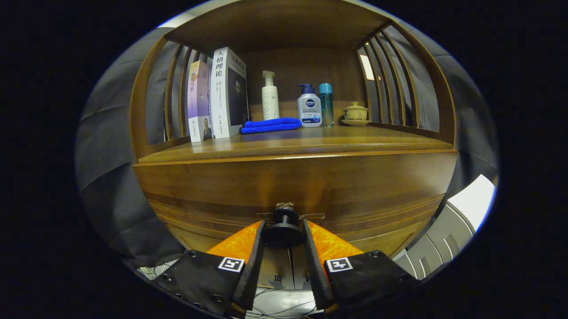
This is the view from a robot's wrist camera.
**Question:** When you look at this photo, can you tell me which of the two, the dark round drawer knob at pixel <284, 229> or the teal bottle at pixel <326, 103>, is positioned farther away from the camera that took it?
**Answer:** teal bottle

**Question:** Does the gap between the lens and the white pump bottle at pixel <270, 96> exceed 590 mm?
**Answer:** No

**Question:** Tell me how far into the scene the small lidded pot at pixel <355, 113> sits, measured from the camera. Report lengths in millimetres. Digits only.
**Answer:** 350

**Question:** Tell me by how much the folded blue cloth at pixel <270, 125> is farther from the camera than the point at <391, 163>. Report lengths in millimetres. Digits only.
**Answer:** 191

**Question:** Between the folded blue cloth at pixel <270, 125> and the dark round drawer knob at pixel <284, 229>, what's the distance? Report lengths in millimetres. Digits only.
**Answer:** 257

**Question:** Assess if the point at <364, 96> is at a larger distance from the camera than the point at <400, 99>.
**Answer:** Yes

